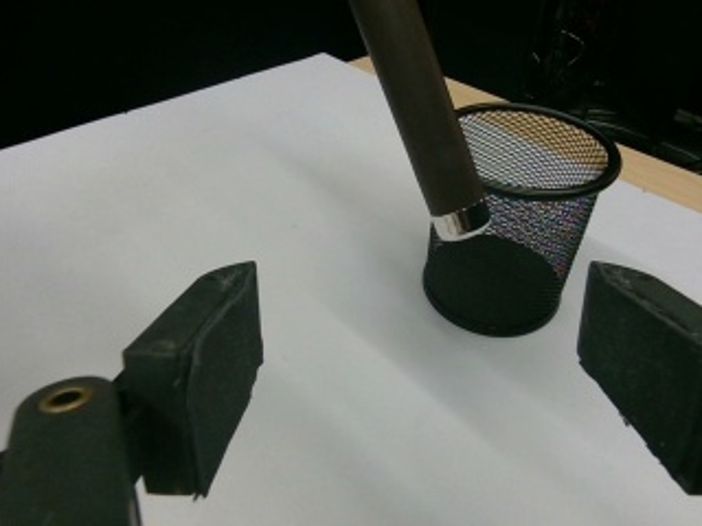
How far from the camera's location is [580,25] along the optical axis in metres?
1.663

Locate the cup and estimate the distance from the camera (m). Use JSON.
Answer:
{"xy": [499, 272], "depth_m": 0.231}

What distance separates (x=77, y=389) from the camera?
2.65 inches

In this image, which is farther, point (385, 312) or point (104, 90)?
point (104, 90)

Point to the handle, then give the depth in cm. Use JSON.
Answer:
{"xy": [415, 99], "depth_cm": 14.5}

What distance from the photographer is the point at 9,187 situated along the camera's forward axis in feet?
1.255

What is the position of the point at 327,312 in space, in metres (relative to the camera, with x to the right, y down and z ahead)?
(-0.013, 0.029, 0.278)

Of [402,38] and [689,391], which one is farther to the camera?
[402,38]

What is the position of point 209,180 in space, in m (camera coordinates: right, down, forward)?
(-0.110, -0.065, 0.382)

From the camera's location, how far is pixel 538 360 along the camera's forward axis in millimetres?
246

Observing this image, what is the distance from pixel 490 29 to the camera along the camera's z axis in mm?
1362

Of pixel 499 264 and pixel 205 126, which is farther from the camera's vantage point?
pixel 205 126

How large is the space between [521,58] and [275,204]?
1324mm

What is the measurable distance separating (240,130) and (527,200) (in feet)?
1.048

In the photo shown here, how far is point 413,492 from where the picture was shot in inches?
7.91

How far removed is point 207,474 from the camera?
2.91 inches

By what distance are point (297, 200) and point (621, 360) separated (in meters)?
0.298

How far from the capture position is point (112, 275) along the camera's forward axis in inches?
12.08

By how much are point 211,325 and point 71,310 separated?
0.829ft
